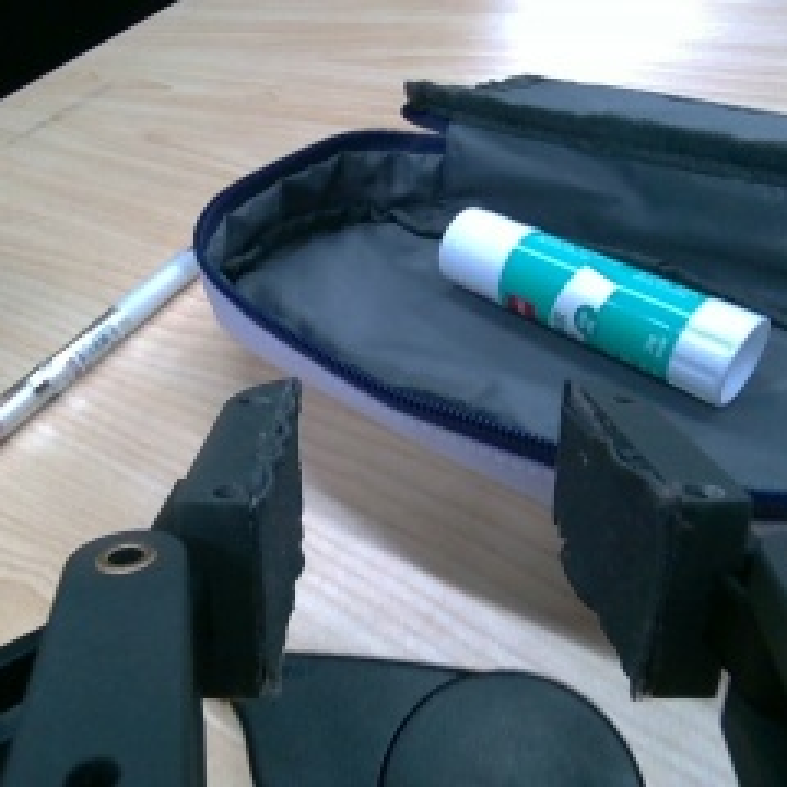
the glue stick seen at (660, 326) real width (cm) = 2.4
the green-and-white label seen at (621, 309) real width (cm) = 2.4
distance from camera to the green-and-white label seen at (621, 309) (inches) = 7.6
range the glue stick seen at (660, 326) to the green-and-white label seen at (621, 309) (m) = 0.011
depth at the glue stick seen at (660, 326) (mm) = 186
